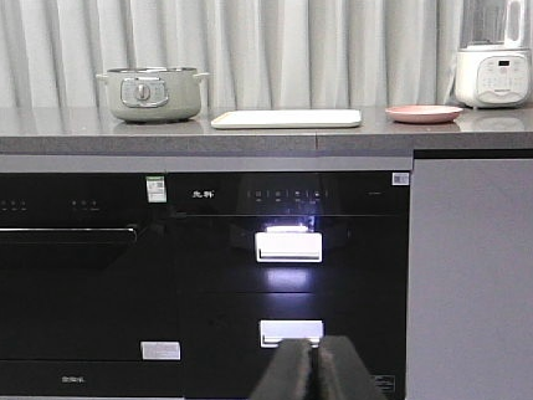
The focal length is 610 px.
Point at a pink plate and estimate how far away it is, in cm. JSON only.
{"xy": [424, 112], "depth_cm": 162.9}
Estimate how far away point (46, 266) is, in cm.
155.3
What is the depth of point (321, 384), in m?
0.10
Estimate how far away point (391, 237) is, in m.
1.49
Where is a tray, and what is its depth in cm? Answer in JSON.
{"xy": [286, 118], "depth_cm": 163.5}
